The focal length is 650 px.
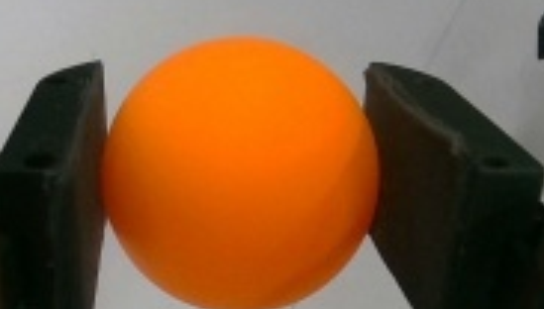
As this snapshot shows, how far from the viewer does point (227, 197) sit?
3.34 inches

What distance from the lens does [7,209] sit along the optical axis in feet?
0.248

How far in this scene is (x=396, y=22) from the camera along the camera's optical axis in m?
0.379

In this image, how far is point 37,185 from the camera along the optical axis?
0.074 metres

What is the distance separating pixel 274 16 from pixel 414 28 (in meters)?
0.080

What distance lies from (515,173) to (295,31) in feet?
0.940

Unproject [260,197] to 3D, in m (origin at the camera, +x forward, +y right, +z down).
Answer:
(0.085, -0.002, 0.006)

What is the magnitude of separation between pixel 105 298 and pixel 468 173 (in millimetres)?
186

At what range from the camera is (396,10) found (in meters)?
0.387

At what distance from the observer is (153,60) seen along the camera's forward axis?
32.3cm

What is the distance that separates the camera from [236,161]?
85 mm

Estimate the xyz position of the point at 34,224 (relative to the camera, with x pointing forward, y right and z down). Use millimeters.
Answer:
(75, -29, 9)

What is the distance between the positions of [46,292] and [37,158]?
17 millimetres

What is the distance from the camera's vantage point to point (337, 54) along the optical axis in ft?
1.155

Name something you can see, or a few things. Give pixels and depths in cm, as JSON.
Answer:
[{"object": "ball", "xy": [242, 173], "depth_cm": 8.5}]
